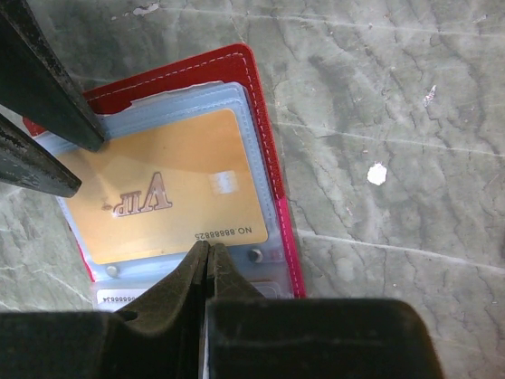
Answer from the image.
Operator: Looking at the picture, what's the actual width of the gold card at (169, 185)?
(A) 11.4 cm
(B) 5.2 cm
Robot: (B)
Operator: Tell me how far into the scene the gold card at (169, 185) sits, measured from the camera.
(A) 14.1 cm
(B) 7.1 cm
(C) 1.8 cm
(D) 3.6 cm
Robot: (A)
